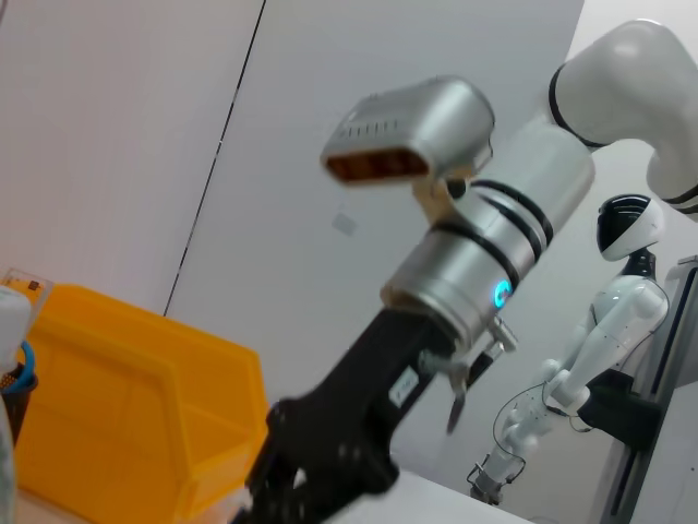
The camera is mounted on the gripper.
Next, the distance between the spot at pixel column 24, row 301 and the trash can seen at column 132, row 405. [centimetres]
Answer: Roughly 25.8 centimetres in a straight line.
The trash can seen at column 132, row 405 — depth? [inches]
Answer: The depth is 16.7 inches.
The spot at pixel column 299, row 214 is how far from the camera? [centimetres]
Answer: I'd say 86.6 centimetres.
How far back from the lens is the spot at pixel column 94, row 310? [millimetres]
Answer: 567 millimetres.
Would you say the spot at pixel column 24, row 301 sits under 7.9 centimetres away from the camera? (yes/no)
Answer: No.
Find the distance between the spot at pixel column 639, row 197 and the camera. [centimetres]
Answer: Depth: 202.8 centimetres.
